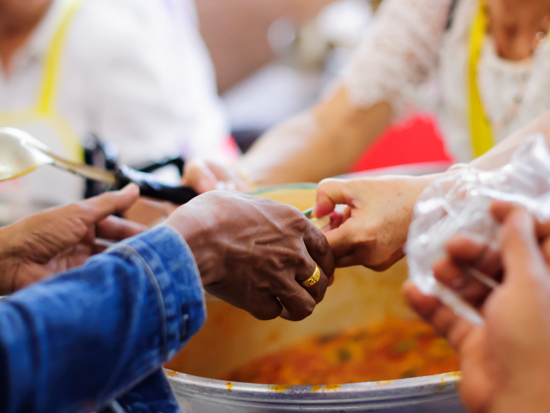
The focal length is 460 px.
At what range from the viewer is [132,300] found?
37 centimetres

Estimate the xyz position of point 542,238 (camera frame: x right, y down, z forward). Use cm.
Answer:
(19, 2, 32)

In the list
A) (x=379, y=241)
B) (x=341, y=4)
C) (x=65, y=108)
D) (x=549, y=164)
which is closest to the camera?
(x=549, y=164)

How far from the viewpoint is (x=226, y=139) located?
159cm

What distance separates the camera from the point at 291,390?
43 centimetres

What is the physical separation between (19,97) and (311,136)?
863mm

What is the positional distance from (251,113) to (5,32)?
1.10m

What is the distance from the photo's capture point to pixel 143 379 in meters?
0.42

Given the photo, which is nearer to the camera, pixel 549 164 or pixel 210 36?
pixel 549 164

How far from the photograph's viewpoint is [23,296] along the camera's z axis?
34 cm

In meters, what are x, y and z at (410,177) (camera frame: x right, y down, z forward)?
(0.18, -0.04, 0.61)

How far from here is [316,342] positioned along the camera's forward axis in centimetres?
91

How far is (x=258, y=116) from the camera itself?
216cm

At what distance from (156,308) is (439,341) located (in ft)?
2.08

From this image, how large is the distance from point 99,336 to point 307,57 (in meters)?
2.44

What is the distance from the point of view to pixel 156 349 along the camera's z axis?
39 cm

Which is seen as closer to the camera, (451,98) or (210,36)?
(451,98)

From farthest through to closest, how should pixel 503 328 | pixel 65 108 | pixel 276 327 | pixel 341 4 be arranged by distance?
pixel 341 4 > pixel 65 108 > pixel 276 327 > pixel 503 328

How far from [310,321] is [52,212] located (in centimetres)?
52

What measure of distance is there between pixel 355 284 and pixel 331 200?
14.2 inches

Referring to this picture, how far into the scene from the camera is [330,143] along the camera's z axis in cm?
108

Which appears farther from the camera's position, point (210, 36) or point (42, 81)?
point (210, 36)

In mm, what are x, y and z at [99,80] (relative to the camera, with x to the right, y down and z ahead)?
(-494, -354, 1294)
